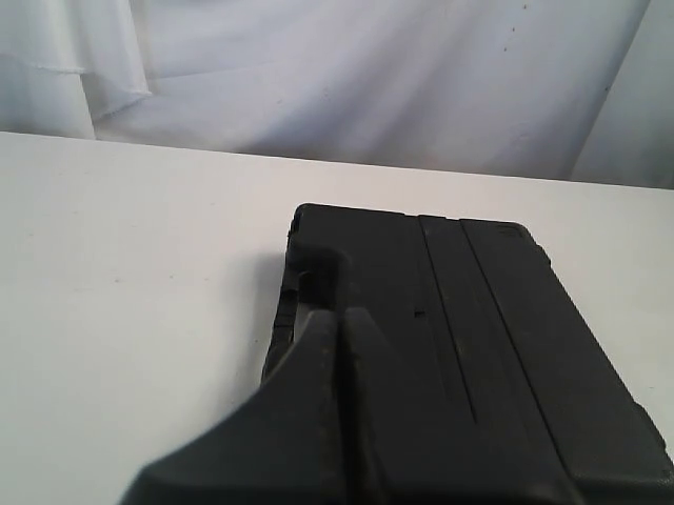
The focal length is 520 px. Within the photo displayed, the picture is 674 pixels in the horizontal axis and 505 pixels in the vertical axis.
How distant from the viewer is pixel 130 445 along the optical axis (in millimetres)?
307

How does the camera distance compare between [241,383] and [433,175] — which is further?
[433,175]

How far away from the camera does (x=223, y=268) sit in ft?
1.52

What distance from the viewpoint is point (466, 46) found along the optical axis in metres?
0.80

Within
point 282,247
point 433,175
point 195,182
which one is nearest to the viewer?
point 282,247

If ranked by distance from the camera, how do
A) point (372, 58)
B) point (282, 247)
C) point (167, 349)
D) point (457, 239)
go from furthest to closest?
point (372, 58) → point (282, 247) → point (457, 239) → point (167, 349)

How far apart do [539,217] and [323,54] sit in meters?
0.39

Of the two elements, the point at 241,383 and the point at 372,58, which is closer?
the point at 241,383

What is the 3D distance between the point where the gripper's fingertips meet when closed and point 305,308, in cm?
30.2

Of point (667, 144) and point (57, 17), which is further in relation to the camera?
point (667, 144)

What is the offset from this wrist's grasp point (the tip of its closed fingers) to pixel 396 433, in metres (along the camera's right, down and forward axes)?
(0.006, -0.006, -0.053)

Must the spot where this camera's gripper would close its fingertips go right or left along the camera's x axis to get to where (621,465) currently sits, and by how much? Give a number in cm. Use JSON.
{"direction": "right", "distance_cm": 13.9}

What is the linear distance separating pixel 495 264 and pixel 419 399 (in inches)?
13.77

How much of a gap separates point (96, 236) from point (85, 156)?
0.19 metres

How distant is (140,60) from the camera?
0.77 m

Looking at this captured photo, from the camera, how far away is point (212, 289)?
0.44 meters

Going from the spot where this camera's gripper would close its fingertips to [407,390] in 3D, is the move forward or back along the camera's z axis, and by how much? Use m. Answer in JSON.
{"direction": "back", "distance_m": 0.038}

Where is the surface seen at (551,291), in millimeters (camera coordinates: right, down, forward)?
(159, 46, 384)

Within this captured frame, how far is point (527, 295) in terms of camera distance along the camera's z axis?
1.242 feet

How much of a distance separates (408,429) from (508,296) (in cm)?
32.8

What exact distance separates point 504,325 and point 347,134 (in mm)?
551

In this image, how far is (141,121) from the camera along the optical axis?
2.718 ft

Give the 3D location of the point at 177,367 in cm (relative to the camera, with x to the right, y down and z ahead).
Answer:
(-10.9, 9.6, 36.1)

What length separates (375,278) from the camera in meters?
0.37

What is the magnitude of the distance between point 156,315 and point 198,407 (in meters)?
0.10

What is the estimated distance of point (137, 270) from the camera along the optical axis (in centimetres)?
45.0

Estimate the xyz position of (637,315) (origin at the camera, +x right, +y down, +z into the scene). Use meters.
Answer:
(0.267, 0.076, 0.462)
